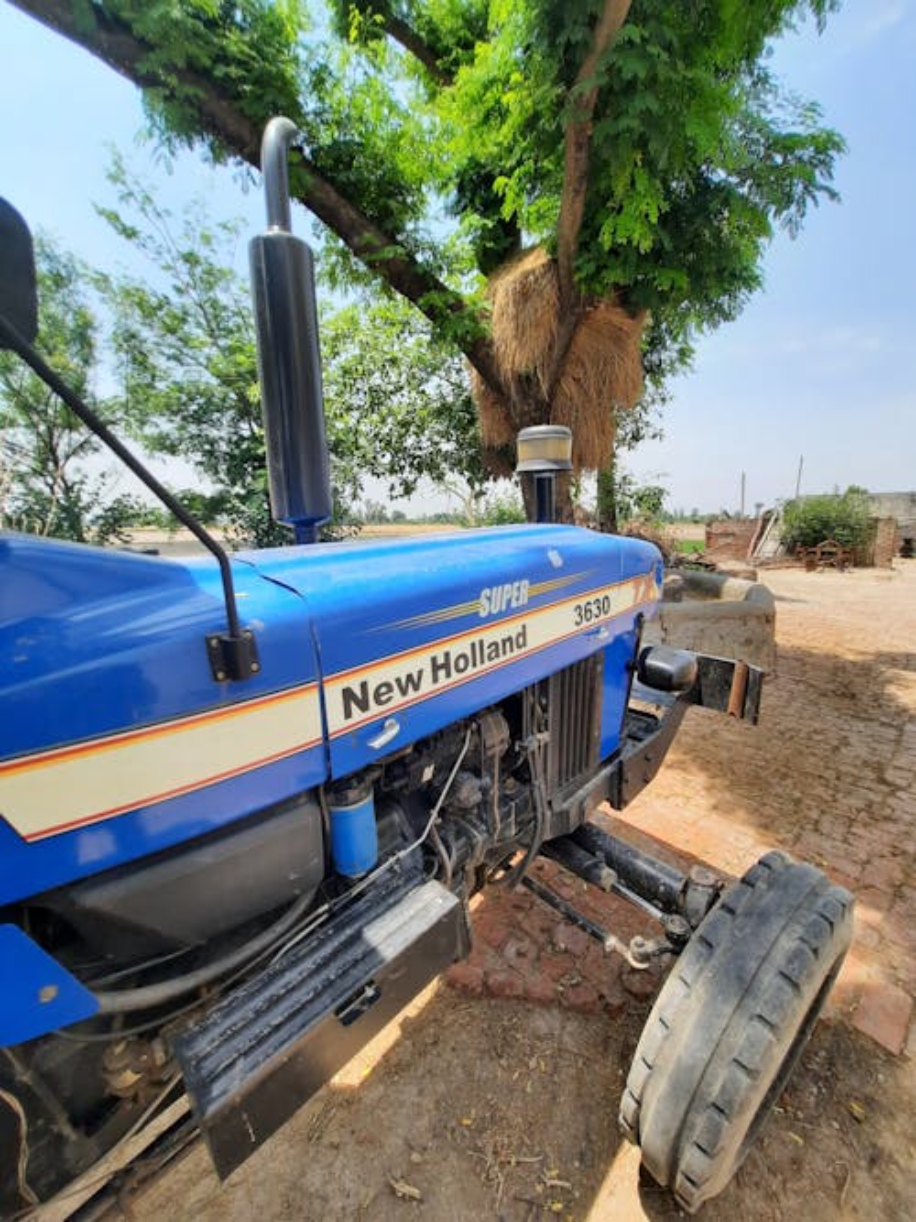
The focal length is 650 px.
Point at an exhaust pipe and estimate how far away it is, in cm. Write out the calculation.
Location: (290, 352)
Endpoints: (272, 121), (305, 539)
Span in the image = sqrt((305 - 272)**2 + (539 - 121)**2) = 419 px
Real span ~ 85.3 cm
Depth = focal length * real span / span in the image = 650 * 85.3 / 419 = 132.3 cm
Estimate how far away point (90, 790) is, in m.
0.977
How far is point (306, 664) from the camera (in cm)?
118.3
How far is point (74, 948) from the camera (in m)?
1.107
